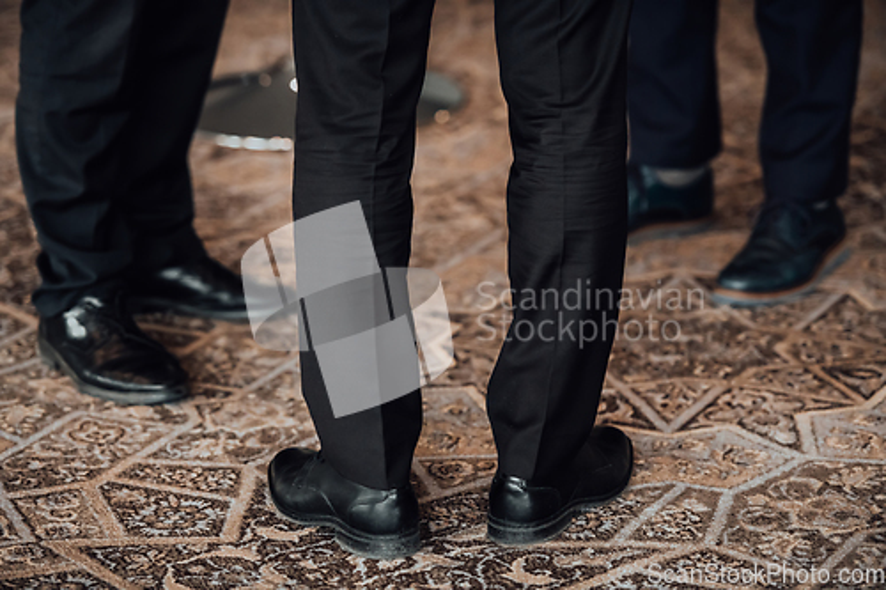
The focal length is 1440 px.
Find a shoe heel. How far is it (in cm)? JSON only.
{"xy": [380, 546], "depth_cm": 201.4}
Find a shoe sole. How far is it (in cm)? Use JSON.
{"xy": [103, 392], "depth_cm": 241.4}
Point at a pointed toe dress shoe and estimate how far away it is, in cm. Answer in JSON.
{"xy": [344, 505], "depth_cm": 202.1}
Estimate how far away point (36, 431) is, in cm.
231.6
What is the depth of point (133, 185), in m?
2.59
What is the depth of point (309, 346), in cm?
195.4
